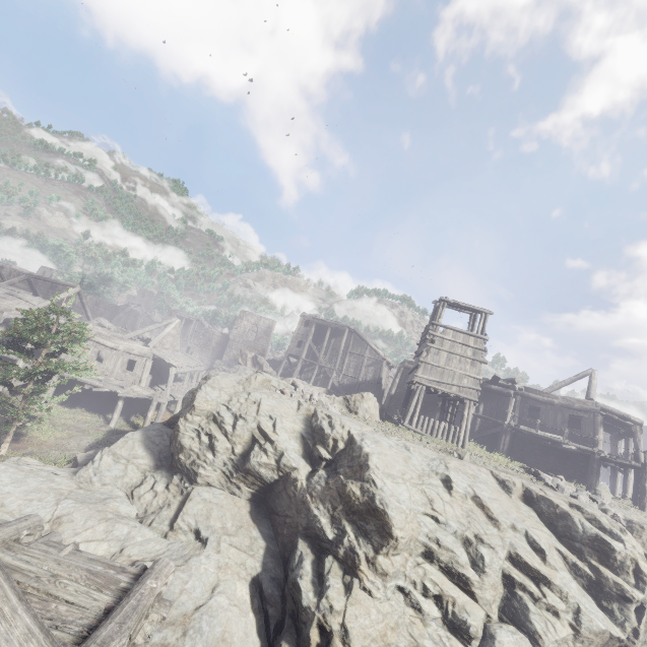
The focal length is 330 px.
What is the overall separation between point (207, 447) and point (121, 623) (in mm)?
9334

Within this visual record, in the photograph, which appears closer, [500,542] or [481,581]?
[481,581]

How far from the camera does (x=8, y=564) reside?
4.07m

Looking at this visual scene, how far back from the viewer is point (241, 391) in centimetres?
1448

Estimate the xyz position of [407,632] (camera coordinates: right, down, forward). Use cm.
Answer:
(221, 812, 845)

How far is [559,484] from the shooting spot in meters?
14.5

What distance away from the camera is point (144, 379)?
25.6m

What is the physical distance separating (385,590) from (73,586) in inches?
297

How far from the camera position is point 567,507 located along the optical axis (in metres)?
12.2

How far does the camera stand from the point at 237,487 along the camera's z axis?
12.1 m

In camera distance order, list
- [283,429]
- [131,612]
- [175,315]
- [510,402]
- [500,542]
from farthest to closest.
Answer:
[175,315]
[510,402]
[283,429]
[500,542]
[131,612]

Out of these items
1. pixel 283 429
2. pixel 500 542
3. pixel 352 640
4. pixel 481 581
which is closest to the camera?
pixel 352 640

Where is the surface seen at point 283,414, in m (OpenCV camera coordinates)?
(-1.62, 3.83, 13.37)

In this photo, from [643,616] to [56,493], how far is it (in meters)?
19.9

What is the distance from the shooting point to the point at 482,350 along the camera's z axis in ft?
63.1

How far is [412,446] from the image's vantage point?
12651mm

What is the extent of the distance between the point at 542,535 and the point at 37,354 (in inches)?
1287

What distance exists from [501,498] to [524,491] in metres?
2.03

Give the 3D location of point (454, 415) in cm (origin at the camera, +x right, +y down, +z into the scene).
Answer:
(777, 556, 1920)

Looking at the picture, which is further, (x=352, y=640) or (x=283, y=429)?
(x=283, y=429)

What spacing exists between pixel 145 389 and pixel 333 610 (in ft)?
74.0

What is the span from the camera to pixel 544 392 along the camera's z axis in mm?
23730

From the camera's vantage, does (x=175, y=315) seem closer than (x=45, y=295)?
No
